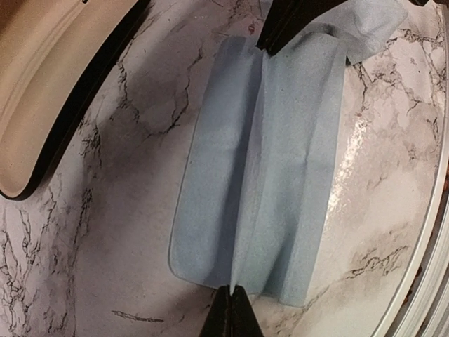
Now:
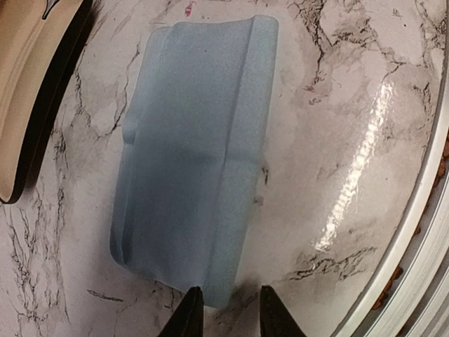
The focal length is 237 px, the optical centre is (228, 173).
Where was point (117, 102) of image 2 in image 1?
[176, 101]
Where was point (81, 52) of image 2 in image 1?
[128, 44]
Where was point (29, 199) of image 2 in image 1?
[37, 199]
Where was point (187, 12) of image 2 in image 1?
[251, 30]
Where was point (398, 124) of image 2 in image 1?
[418, 148]
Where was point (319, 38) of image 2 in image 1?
[362, 74]
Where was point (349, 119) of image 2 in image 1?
[386, 141]
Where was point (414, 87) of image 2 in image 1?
[427, 120]
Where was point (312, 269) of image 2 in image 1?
[363, 267]
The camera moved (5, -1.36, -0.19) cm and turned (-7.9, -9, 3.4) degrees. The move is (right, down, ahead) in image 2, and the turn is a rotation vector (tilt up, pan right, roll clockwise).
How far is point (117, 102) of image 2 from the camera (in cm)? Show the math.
In image 1: (176, 101)
Lens distortion: too large to triangulate
Estimated depth ≈ 11.8 cm
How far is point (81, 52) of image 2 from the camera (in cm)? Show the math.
In image 1: (128, 44)
Lens distortion: too large to triangulate
Estimated depth ≈ 12.6 cm
